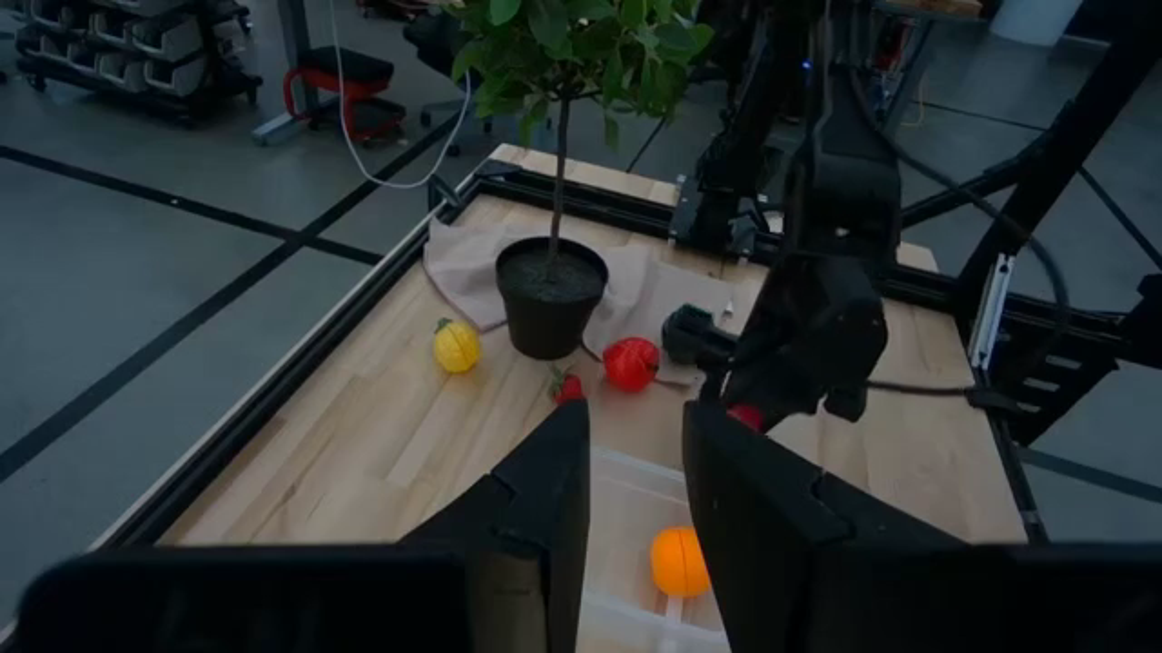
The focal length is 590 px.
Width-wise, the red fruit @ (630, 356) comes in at 59 mm.
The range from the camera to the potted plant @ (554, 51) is 388 mm.
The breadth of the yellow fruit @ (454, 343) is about 47 mm.
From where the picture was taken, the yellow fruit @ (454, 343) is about 610 mm away.
